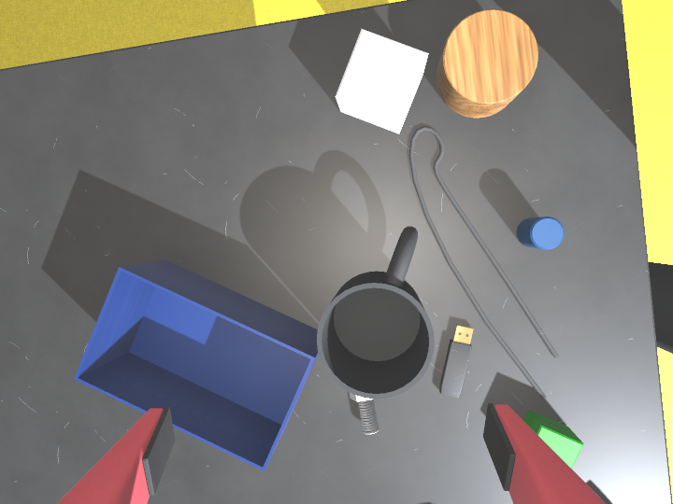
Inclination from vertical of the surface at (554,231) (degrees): 90 degrees
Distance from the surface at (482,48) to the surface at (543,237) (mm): 125 mm
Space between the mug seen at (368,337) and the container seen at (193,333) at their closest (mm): 4 mm
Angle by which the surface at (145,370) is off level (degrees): 90 degrees
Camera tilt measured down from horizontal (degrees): 84 degrees
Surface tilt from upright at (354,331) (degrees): 90 degrees
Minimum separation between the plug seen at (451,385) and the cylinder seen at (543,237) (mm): 69 mm
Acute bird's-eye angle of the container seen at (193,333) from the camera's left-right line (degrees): 24 degrees
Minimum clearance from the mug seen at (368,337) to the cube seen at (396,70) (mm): 66 mm
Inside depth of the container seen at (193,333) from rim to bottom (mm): 65 mm
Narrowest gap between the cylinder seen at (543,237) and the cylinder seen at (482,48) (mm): 77 mm
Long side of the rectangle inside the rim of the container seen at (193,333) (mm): 132 mm
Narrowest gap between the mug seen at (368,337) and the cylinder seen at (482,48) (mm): 87 mm
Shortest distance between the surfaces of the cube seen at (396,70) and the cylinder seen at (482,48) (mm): 9 mm
